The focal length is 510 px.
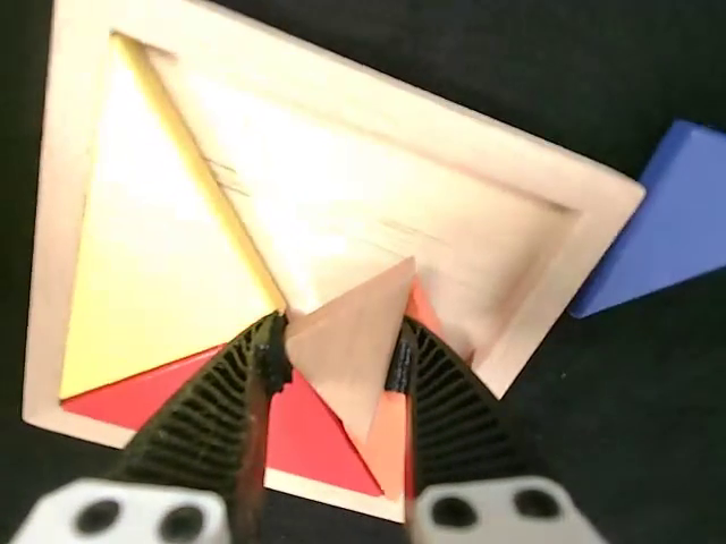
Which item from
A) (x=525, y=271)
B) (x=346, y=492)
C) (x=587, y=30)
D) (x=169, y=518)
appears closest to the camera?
(x=169, y=518)

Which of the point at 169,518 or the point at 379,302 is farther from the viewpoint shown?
the point at 379,302

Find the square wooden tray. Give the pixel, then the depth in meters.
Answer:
(342,113), 0.104 meters

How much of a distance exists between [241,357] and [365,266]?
3.6 centimetres

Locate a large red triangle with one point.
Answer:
(301, 435)

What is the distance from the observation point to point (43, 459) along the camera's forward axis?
169 mm

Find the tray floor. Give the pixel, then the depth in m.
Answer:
(374, 217), 0.119 m

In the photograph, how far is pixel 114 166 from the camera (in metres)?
0.111

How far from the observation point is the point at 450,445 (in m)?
0.088

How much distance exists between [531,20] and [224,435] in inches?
3.81

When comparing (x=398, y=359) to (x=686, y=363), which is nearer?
(x=398, y=359)

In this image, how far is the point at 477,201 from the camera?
0.116 metres

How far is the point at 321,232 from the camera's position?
0.399 ft

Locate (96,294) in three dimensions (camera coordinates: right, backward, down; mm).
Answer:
(-64, -128, 7)

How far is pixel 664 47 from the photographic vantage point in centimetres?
10.2

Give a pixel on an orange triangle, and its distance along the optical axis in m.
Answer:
[353, 341], 0.117 m

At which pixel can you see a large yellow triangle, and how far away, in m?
(149, 261), 0.122 m

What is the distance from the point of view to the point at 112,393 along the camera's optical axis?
5.59 inches

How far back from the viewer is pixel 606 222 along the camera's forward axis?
0.373ft

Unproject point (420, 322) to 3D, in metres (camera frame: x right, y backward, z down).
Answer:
(0.015, -0.122, 0.014)

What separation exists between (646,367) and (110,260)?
14.1 cm
